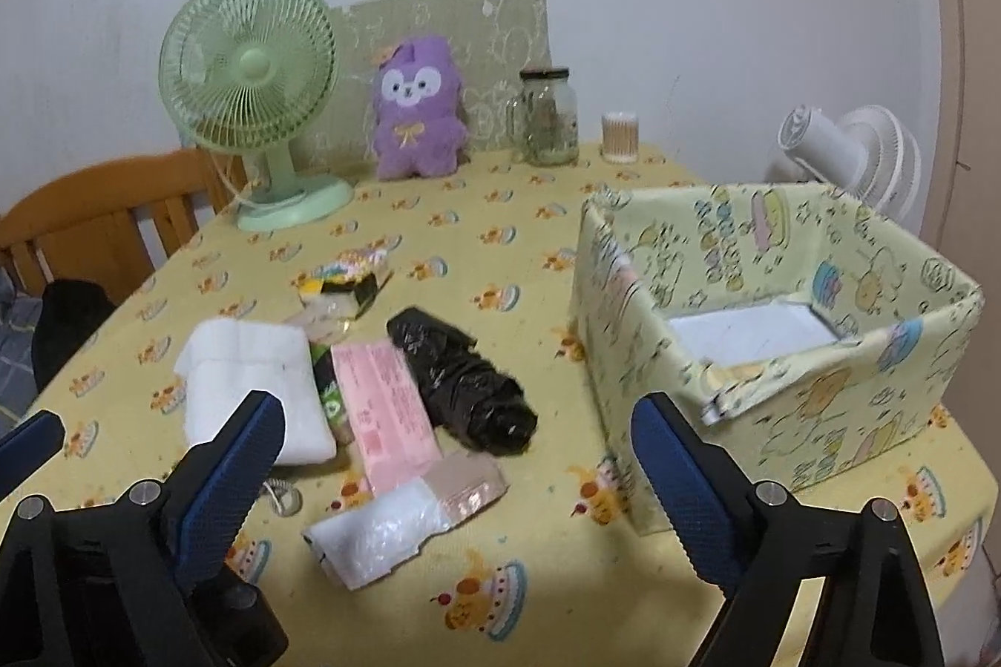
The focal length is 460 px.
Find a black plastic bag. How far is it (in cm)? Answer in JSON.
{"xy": [475, 401], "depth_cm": 21.2}
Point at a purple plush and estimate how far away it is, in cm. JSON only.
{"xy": [421, 133], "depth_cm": 62.0}
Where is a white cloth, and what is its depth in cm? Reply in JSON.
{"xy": [228, 357], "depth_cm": 21.2}
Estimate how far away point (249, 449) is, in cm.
8.9
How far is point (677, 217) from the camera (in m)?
0.243
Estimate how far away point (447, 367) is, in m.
0.241
